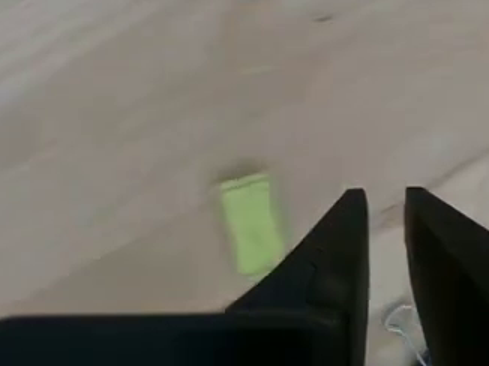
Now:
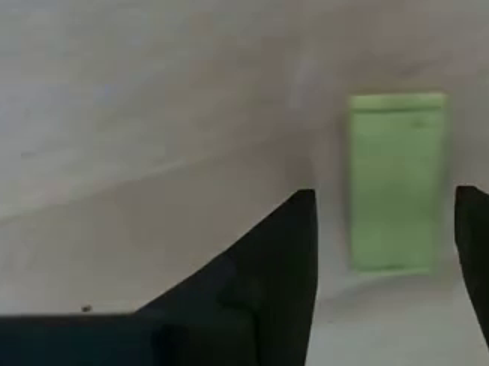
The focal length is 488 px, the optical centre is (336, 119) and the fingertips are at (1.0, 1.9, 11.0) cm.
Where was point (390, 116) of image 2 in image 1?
[239, 190]
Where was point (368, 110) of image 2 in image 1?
[230, 188]
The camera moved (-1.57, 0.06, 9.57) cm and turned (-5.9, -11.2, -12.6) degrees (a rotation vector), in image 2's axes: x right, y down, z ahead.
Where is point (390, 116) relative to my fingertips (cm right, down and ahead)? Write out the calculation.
Same point in image 1: (239, 190)
Lens distortion: small
With the camera's turn undone = (239, 190) rotated by (5.9, 11.2, 12.6) degrees = (328, 127)
Disparity in x = 328 - 390 = -62 px
Pixels from centre = 328 - 336 = -8 px
Depth = (focal length * move right - pixels from centre * move ahead) / disparity = (488 * (-1.57) - (-8) * 9.57) / (-62) = (-766.16 - (-76.56)) / (-62) = -689.6 / (-62) = 11.1 cm
Right of the camera = (x - centre x) * depth / focal length = (390 - 336) * 11.1 / 488 = 1.2 cm
Down from the camera = (y - centre y) * depth / focal length = (116 - 119) * 11.1 / 488 = -0.1 cm
Offset = (right, down, depth) - fingertips = (1.2, -0.1, 11.1) - (1.0, 1.9, 11.0) = (0.2, -2.0, 0.1) cm
Between the fingers? no
